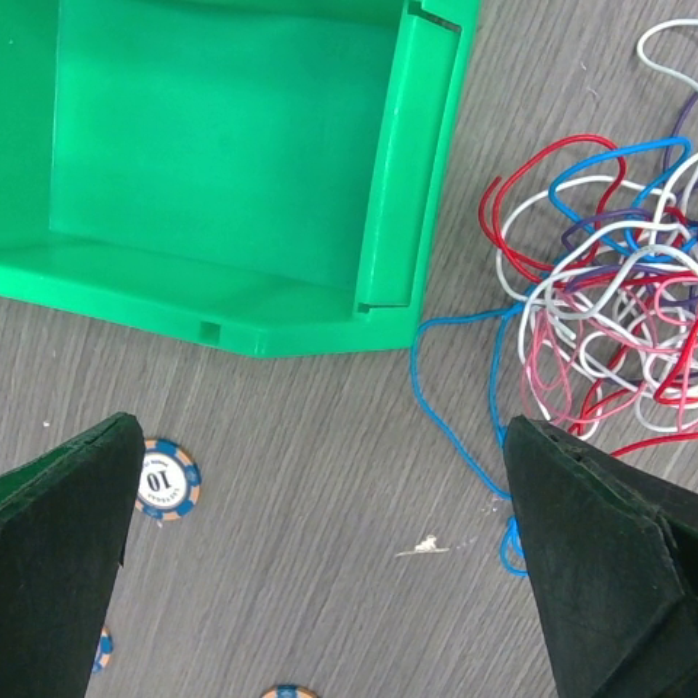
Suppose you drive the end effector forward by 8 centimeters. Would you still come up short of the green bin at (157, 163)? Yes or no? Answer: yes
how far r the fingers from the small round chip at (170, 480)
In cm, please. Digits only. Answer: 16.7
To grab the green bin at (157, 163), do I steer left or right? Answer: left
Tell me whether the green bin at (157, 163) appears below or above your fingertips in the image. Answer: above
